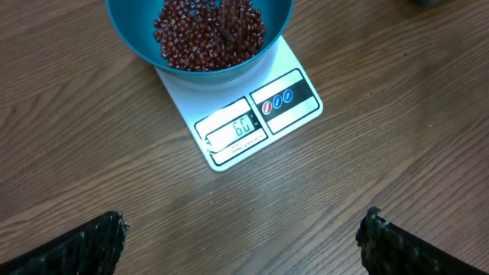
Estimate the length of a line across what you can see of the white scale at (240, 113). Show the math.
Physical size ≈ 15.1 cm
Edge pixels: (186, 122), (297, 60)
Size in pixels = sqrt((297 - 186)^2 + (122 - 60)^2) = 127 px
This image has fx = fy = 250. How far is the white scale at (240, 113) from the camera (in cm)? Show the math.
Depth = focal length * physical size / size in pixels = 250 * 15.1 / 127 = 29.7 cm
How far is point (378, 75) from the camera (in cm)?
32.3
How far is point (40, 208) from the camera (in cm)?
28.0
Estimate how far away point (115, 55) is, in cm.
31.5
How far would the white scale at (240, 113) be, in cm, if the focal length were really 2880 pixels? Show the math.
Depth = focal length * physical size / size in pixels = 2880 * 15.1 / 127 = 342.4 cm
